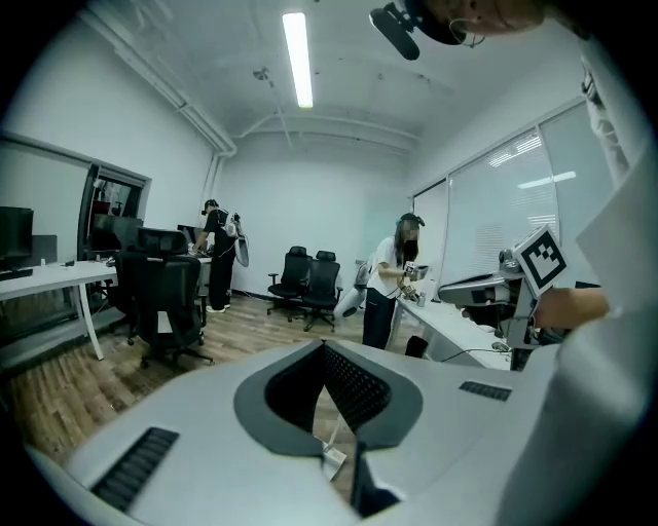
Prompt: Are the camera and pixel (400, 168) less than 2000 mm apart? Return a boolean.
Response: False

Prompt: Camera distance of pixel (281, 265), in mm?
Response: 2816 mm.

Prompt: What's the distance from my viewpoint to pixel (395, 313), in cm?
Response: 163.5 cm.

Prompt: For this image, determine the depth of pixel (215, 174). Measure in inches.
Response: 94.8 in.

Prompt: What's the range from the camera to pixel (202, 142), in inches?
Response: 71.5 in.

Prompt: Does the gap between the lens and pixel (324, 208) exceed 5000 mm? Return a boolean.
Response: False

